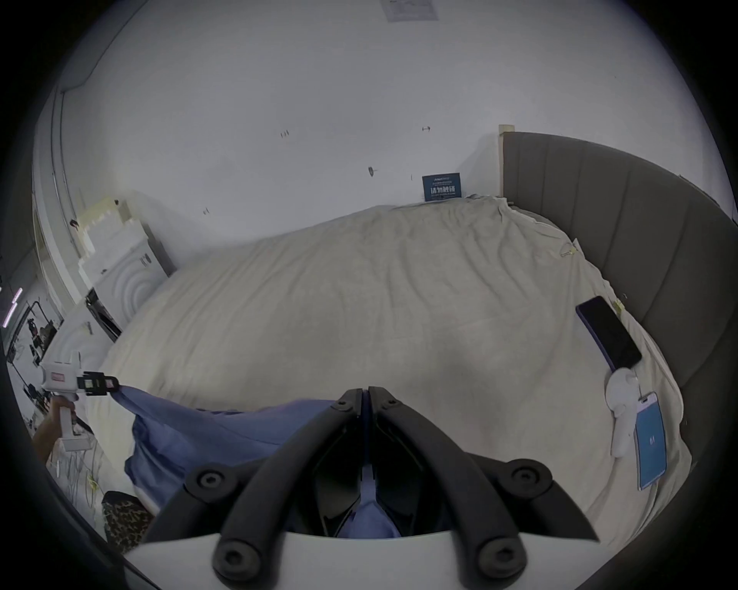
farther object (pixel (369, 268) | pixel (397, 201))	pixel (397, 201)
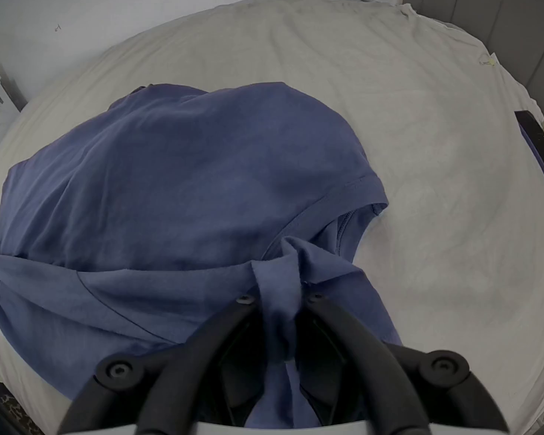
farther object (pixel (194, 175) | pixel (271, 252))	pixel (194, 175)
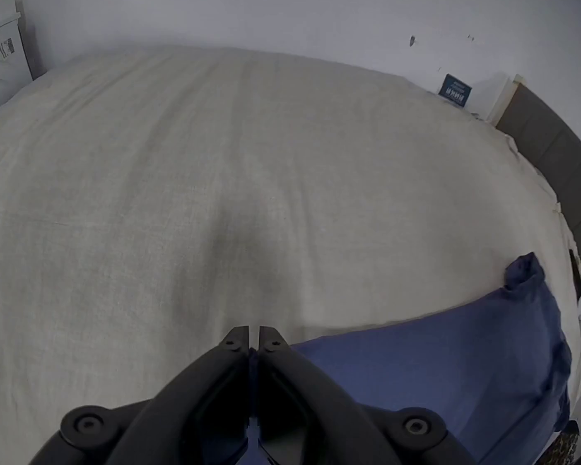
farther object (pixel (66, 266) | pixel (82, 391))	pixel (66, 266)
